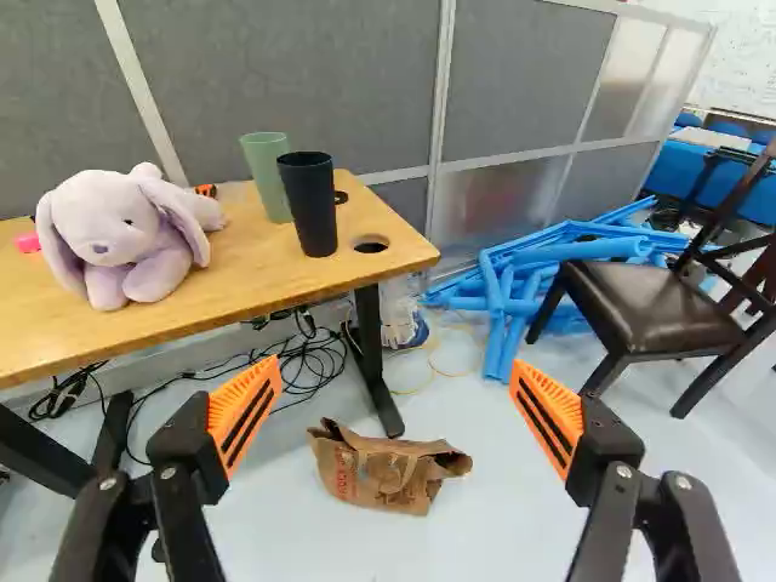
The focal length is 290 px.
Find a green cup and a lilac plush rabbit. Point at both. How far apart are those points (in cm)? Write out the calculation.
Green cup: at (267, 176), depth ≈ 57.1 cm
Lilac plush rabbit: at (121, 237), depth ≈ 37.3 cm
Difference in the image plane ≈ 19.3 cm
Depth difference = 57.1 - 37.3 = 19.8 cm
Total distance = sqrt(difference in the image plane^2 + depth difference^2) = sqrt(19.3^2 + 19.8^2) = 27.7 cm
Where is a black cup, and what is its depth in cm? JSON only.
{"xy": [311, 204], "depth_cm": 47.5}
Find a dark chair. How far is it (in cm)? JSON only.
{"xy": [635, 303], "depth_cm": 87.5}
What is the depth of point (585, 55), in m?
1.198
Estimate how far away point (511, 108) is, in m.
1.188
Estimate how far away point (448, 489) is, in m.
0.880
